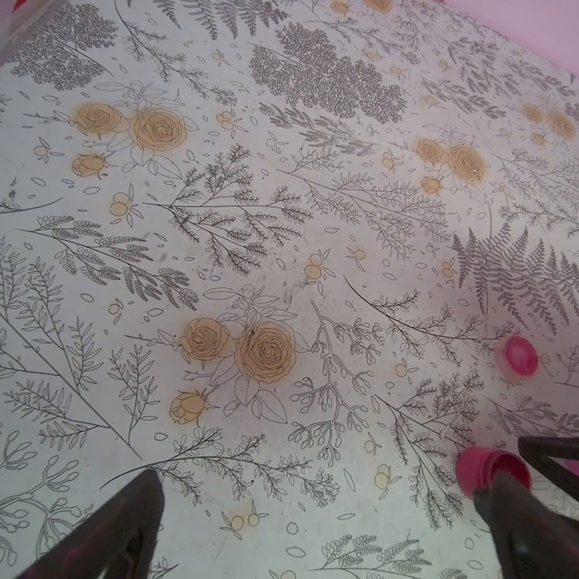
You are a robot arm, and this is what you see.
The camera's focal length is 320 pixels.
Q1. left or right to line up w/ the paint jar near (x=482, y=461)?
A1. right

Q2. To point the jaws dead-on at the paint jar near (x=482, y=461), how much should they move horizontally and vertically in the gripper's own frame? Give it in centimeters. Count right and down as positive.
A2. [9.3, 8.8]

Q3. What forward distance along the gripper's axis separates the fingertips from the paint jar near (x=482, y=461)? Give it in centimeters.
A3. 7.6

